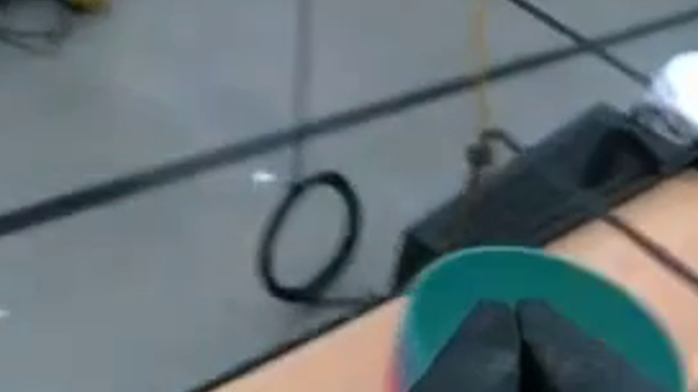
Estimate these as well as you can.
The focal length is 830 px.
The 3D distance between point (391, 326) and point (614, 260) comes to 0.3 m.
Point (391, 326) is at a depth of 0.6 m.
The direct distance between point (532, 83) and point (458, 152) works out to 0.5 m.
